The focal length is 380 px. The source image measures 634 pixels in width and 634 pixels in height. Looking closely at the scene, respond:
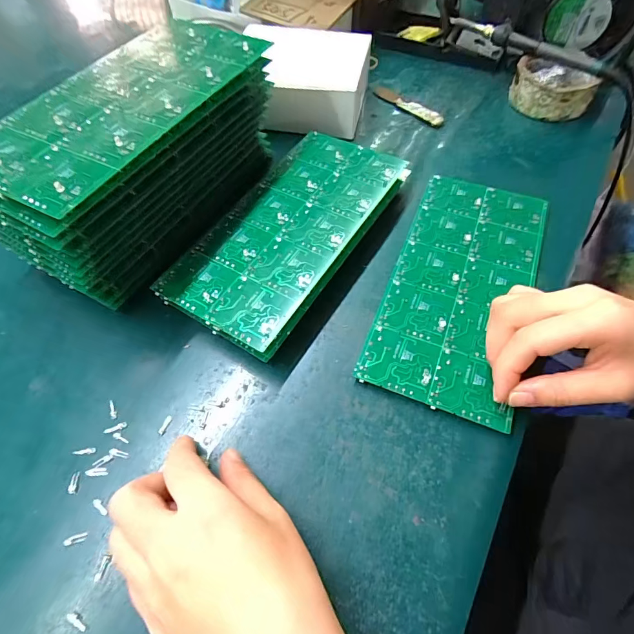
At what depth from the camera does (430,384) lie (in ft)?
0.857

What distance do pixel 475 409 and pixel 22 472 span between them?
0.297 meters

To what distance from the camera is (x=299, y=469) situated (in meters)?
0.245

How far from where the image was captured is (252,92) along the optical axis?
31.9 cm

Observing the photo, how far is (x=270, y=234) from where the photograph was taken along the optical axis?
0.307 meters

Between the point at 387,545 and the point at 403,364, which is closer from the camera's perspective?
the point at 387,545

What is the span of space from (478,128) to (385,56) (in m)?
0.194

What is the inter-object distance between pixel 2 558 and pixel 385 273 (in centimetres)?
31.7

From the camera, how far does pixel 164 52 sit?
302 millimetres

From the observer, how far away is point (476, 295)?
29.7 centimetres

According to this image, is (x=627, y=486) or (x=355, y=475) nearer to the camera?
(x=355, y=475)

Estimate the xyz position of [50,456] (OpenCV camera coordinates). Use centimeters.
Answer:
(-17.6, 9.2, 25.1)

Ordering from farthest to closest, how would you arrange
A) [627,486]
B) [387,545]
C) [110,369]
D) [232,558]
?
[627,486] → [110,369] → [387,545] → [232,558]

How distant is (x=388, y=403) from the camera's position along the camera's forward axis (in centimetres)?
26.5

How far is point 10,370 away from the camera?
285 mm

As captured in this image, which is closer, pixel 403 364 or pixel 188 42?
pixel 403 364

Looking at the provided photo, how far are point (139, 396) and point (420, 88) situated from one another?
1.547 ft

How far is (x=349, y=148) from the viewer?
363 mm

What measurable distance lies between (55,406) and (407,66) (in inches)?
21.59

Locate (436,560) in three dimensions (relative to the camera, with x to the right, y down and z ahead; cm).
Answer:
(6.8, 13.8, 21.6)

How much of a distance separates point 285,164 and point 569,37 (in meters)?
0.364

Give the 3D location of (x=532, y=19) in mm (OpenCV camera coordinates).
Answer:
(254, -350, 449)

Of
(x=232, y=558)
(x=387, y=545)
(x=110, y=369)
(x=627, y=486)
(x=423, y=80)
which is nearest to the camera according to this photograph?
(x=232, y=558)
